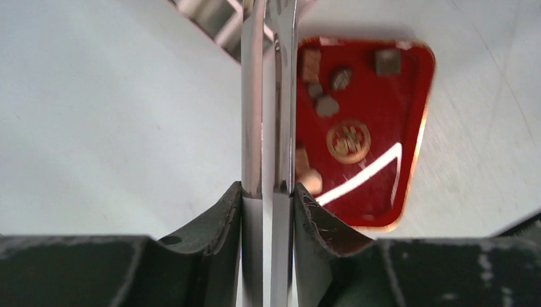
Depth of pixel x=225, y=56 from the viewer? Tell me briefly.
Roughly 325 millimeters.
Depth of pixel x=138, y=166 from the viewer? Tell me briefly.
Roughly 370 millimeters.
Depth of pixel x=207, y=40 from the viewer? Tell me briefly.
Roughly 319 millimeters.
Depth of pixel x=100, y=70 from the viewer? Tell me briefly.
Roughly 331 millimeters.
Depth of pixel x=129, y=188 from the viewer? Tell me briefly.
Roughly 381 millimeters.
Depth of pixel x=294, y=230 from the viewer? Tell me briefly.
Roughly 114 millimeters.
